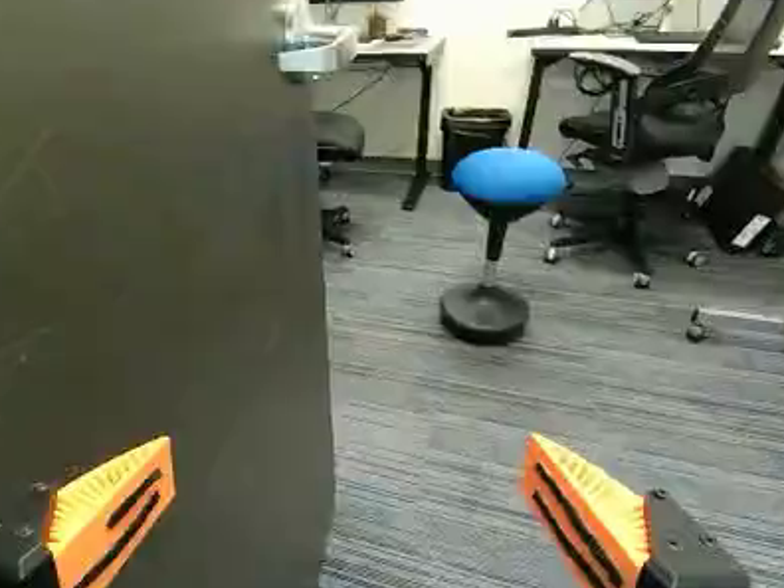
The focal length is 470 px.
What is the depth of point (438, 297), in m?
1.912
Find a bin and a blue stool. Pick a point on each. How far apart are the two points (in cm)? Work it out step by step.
Bin: pixel (470, 131), depth: about 255.6 cm
Blue stool: pixel (505, 183), depth: about 132.5 cm
Difference across the image: about 74.4 cm
Depth difference = 255.6 - 132.5 = 123.1 cm
Straight-line distance = sqrt(difference across the image^2 + depth difference^2) = sqrt(74.4^2 + 123.1^2) = 143.8 cm
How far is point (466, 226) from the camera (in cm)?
241.7
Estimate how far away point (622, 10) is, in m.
2.171
